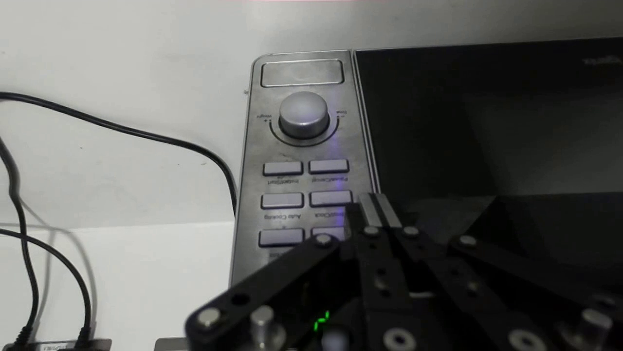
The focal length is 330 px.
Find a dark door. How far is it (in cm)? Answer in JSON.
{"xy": [438, 122], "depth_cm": 21.4}
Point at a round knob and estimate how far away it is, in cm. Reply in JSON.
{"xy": [304, 115], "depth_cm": 20.5}
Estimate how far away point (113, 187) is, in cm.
43.1
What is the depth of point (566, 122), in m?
0.211
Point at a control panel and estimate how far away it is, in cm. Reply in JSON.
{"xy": [301, 152], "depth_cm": 20.2}
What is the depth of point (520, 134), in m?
0.207
